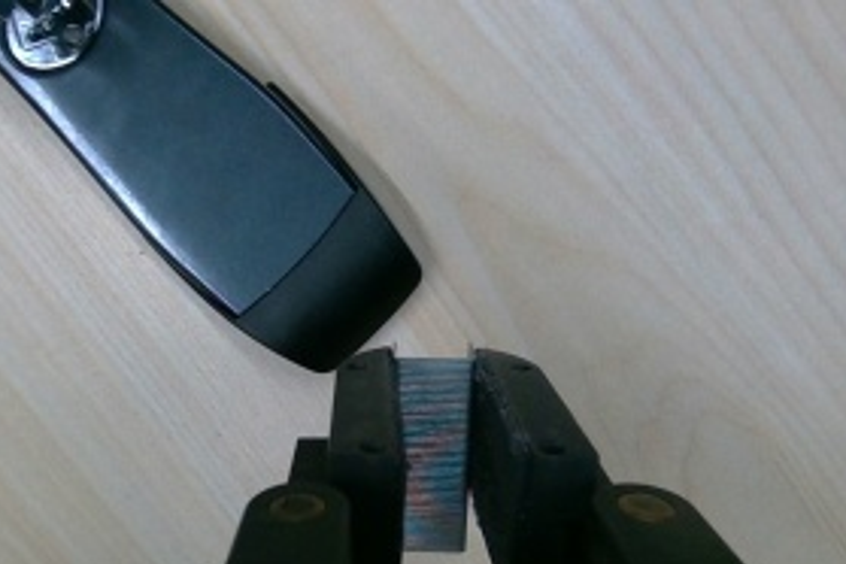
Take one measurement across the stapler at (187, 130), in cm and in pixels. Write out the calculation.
Actual span ≈ 4.5 cm
Edges: (116, 201), (245, 73)
Apparent span = √((245 - 116)² + (201 - 73)²) = 182 px
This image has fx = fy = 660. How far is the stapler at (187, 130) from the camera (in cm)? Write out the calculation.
Distance = focal length × actual span / apparent span = 660 × 4.5 / 182 = 16.3 cm
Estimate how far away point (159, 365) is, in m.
0.186
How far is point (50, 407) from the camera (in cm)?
19.0
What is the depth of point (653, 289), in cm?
17.2
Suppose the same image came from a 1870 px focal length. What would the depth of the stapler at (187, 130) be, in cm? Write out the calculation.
Distance = focal length × actual span / apparent span = 1870 × 4.5 / 182 = 46.2 cm
